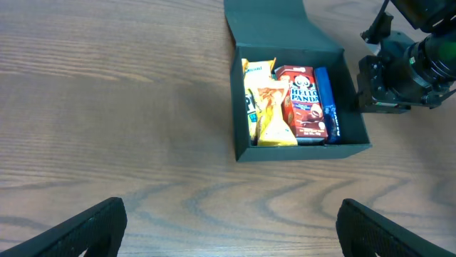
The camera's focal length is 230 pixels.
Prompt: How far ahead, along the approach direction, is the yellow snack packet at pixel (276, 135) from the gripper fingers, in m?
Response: It's 0.247 m.

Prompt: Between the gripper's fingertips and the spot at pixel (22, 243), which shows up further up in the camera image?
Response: The gripper's fingertips are further up in the camera image.

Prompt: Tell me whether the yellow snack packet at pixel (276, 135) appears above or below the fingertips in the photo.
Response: The yellow snack packet at pixel (276, 135) appears above the fingertips in the photo.

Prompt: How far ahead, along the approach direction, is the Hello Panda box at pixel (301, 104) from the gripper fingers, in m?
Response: It's 0.306 m.

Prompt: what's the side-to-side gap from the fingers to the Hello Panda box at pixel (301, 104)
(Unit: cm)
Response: Estimate: 12.4 cm right.

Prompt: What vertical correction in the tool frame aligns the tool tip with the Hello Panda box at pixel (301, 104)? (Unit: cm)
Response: Move 6.6 cm down.

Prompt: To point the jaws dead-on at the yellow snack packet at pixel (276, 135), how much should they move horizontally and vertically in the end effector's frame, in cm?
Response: Go 7.2 cm right and 9.6 cm down.

